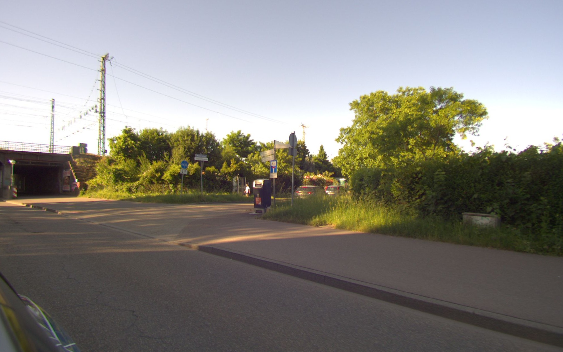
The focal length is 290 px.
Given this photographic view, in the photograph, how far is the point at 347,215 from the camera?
976cm

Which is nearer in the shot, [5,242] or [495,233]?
[495,233]

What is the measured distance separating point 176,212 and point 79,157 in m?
34.4

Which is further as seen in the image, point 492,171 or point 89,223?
point 89,223

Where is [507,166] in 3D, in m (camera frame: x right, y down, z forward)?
(5.70, -0.20, 7.24)

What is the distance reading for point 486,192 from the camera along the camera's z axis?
7.50 metres

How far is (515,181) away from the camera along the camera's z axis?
7012mm

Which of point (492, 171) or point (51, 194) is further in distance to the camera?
point (51, 194)

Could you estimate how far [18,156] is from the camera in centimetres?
3738

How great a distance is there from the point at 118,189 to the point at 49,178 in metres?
25.0

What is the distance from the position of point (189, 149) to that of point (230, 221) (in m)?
33.9

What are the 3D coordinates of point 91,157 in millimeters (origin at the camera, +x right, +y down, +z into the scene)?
(-27053, -2512, 42733)

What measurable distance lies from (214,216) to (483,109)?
11.4 m

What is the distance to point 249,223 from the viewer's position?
441 inches

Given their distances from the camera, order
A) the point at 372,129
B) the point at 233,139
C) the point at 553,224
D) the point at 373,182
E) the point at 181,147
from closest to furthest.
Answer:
the point at 553,224, the point at 373,182, the point at 372,129, the point at 181,147, the point at 233,139

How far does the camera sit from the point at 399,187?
10.3 metres

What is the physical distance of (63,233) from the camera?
9.73 metres

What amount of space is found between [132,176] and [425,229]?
3607cm

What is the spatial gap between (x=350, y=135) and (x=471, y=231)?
3199 cm

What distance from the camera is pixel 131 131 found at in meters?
41.5

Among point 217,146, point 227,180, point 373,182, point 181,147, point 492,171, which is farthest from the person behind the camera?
point 217,146

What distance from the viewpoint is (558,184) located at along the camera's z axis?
635 centimetres

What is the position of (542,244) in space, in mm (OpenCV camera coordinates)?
(5669, 1435, 6238)
